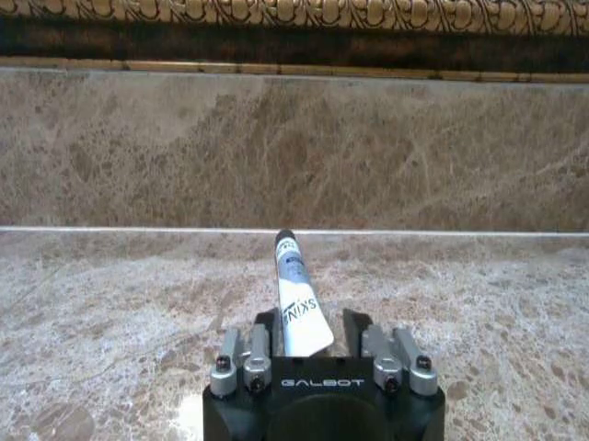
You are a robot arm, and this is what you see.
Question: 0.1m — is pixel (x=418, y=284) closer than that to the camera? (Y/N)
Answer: N.

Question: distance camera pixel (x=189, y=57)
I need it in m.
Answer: 0.279m.

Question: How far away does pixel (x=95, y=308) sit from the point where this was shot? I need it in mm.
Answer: 232mm.

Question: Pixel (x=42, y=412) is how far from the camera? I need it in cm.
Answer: 16.9cm.

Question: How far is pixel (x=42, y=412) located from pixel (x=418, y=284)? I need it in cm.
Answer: 27.1cm.

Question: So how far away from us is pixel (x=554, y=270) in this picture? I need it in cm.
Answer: 28.7cm.

